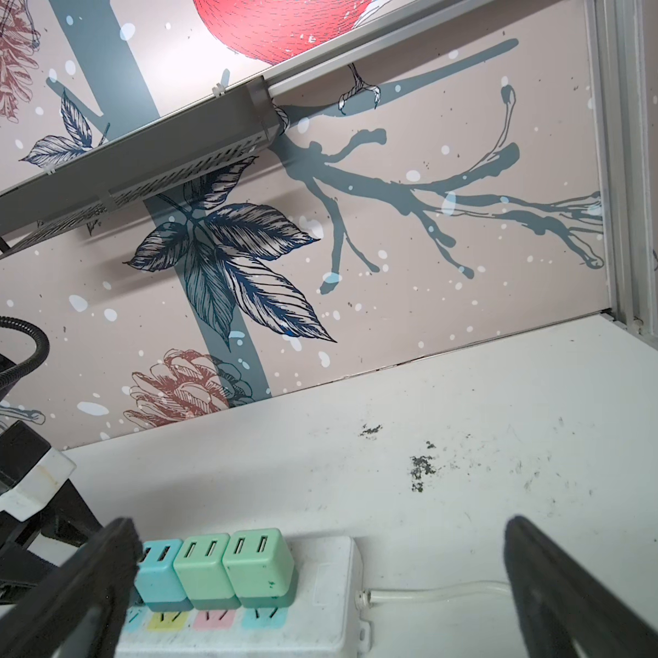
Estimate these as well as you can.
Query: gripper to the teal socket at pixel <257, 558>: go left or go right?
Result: left
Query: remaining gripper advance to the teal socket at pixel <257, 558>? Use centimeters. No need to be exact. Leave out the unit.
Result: 10
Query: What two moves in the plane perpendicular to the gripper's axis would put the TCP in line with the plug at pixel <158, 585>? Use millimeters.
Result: 118 to the left, then 199 down
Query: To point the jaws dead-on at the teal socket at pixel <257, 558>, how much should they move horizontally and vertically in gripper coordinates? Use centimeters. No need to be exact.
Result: 4 to the left, then 16 down
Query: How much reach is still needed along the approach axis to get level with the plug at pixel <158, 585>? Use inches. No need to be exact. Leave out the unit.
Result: 4
